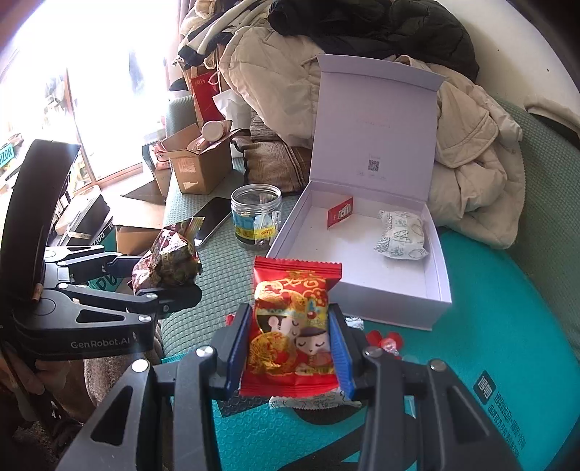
The estimated depth of the cardboard box seen at (199, 167) from the camera is 16.7 inches.
The estimated depth of the point at (233, 212) from the camera is 12.6 inches.
The estimated depth of the open white box seen at (440, 286) from the camera is 9.0 inches.
